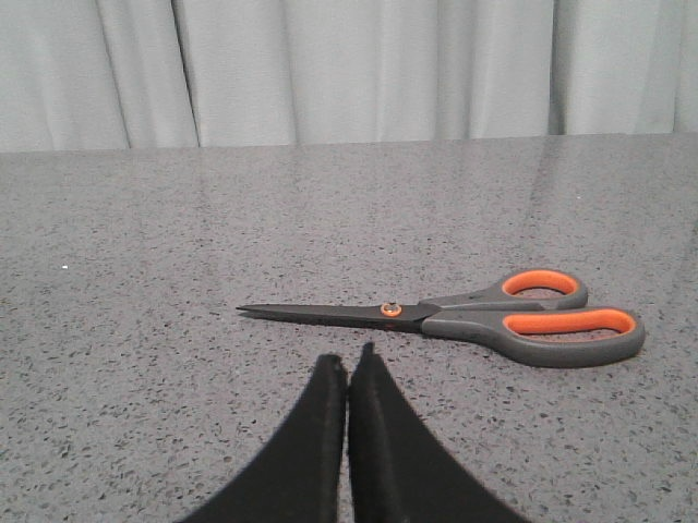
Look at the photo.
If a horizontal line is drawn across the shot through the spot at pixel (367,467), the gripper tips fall above it.
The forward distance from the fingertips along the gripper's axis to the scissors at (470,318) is 13.5 cm.
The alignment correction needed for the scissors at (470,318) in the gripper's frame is 6.1 cm right and 5.7 cm down.
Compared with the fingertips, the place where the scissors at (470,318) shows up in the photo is higher.
